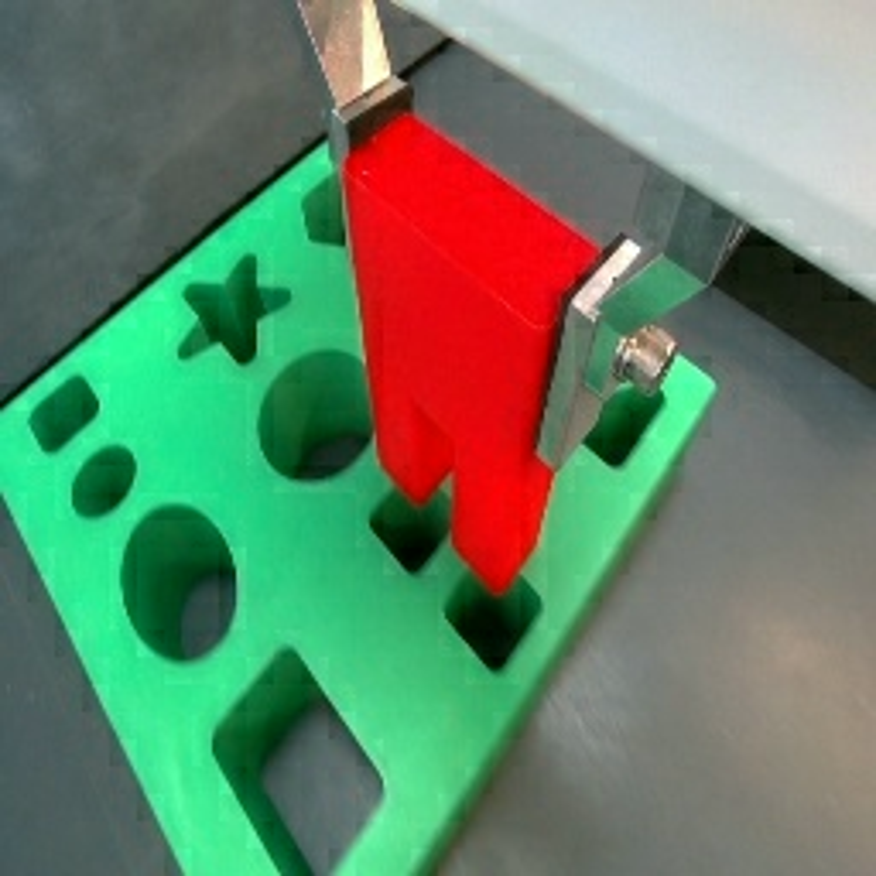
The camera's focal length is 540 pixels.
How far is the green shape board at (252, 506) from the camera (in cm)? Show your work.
Real size ≈ 24.1 cm
Opposite edges: (42, 381), (541, 679)
Apparent size = √((541 - 42)² + (679 - 381)²) = 581 px
Depth = focal length · real size / apparent size = 540 · 24.1 / 581 = 22.4 cm
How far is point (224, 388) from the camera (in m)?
0.24
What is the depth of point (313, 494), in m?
0.21
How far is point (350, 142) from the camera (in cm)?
13.3
